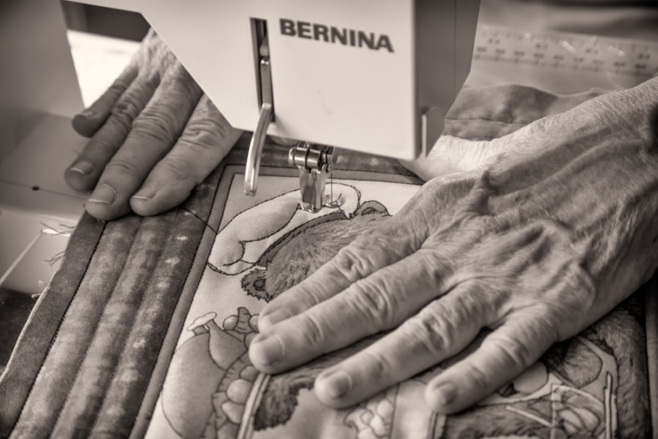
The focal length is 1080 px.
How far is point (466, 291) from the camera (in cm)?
51.6
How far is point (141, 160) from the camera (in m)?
0.637
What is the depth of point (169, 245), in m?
0.593
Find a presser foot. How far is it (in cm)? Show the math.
Pixel: (314, 175)
Endpoints: (308, 142), (320, 208)
Apparent size = sqrt((320 - 308)^2 + (208 - 142)^2) = 67 px
Real size ≈ 3.2 cm
Distance = focal length * real size / apparent size = 1080 * 3.2 / 67 = 51.6 cm
